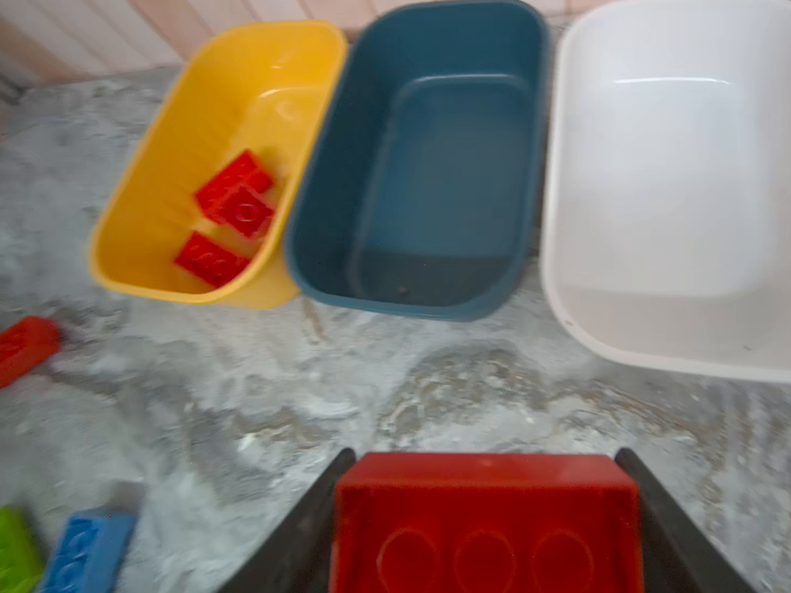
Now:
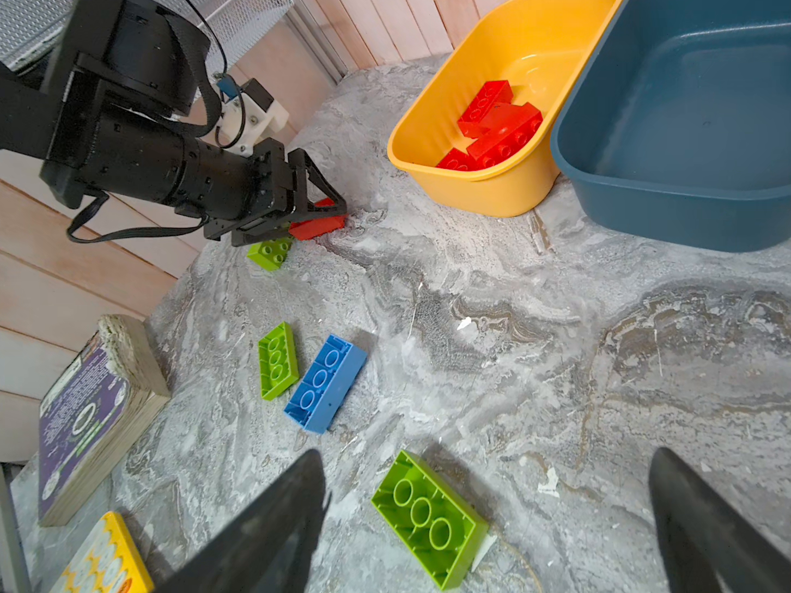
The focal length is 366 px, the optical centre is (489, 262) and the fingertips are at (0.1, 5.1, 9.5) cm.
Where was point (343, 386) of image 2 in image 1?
[107, 568]
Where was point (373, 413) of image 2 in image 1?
[157, 580]
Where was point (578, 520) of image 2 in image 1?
out of view
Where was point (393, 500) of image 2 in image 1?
out of view
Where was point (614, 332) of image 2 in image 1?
[388, 416]
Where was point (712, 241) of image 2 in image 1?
[452, 313]
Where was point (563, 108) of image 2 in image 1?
[296, 203]
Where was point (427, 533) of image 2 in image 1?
out of view
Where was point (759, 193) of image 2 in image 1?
[461, 306]
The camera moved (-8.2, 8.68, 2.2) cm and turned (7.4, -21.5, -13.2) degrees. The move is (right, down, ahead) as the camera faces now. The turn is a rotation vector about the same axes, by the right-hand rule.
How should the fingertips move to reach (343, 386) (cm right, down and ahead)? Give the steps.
Same point in image 1: (107, 568)
Lens distortion: small, but non-square pixels can throw off triangulation
Depth by eye ≈ 29.4 cm
Right of the camera ≈ -11.7 cm
Down from the camera ≈ 9.3 cm
Offset = (right, down, depth) − fingertips = (-11.7, 9.3, 29.4) − (0.1, 5.1, 9.5) = (-11.8, 4.2, 19.9) cm
Between the fingers? no
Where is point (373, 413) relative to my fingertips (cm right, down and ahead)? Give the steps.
Same point in image 1: (157, 580)
Lens distortion: small, but non-square pixels can throw off triangulation
Depth by eye ≈ 28.3 cm
Right of the camera ≈ -8.9 cm
Down from the camera ≈ 10.9 cm
Offset = (right, down, depth) − fingertips = (-8.9, 10.9, 28.3) − (0.1, 5.1, 9.5) = (-9.0, 5.8, 18.8) cm
Between the fingers? no
